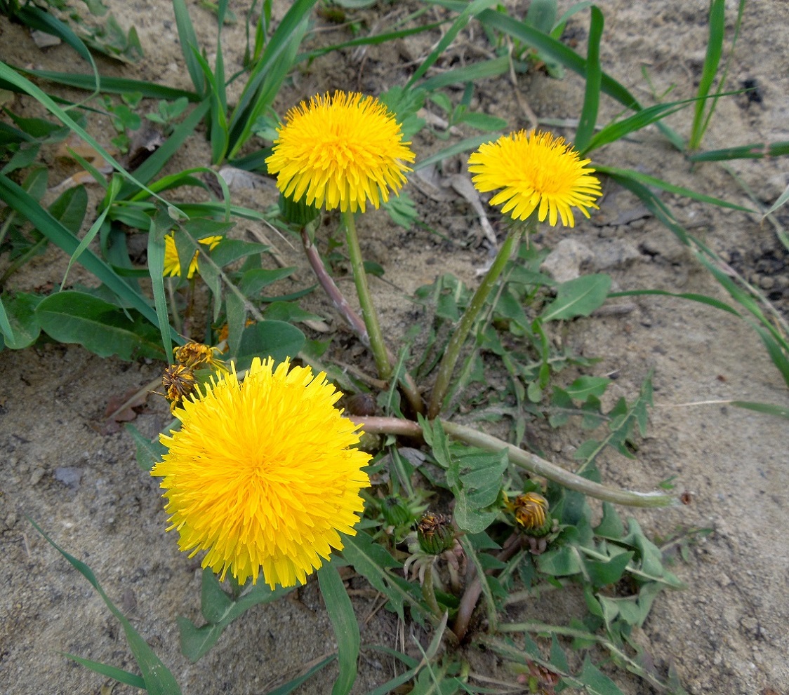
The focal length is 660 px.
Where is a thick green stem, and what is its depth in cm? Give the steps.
Pixel: (521, 461)
Endpoints: (356, 416), (675, 504)
Size in the image = sqrt((675 - 356)^2 + (504 - 416)^2) = 331 px
Real size ≈ 7.7 cm
Distance = focal length * real size / size in the image = 660 * 7.7 / 331 = 15.4 cm
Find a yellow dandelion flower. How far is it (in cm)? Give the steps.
Pixel: (262, 473)
Endpoints: (253, 583), (271, 359)
Size in the image = sqrt((271 - 253)^2 + (583 - 359)^2) = 225 px
Real size ≈ 4.0 cm
Distance = focal length * real size / size in the image = 660 * 4.0 / 225 = 11.7 cm
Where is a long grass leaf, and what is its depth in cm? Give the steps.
Pixel: (566, 62)
Endpoints: (441, 2), (682, 142)
Size in the image = sqrt((682 - 441)^2 + (142 - 2)^2) = 279 px
Real size ≈ 8.3 cm
Distance = focal length * real size / size in the image = 660 * 8.3 / 279 = 19.6 cm
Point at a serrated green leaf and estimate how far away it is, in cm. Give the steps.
Pixel: (99, 325)
Endpoints: (37, 306), (161, 349)
Size in the image = sqrt((161 - 37)^2 + (349 - 306)^2) = 131 px
Real size ≈ 3.2 cm
Distance = focal length * real size / size in the image = 660 * 3.2 / 131 = 16.1 cm
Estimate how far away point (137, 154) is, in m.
0.199
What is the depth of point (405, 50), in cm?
23.7
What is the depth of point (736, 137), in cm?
20.9
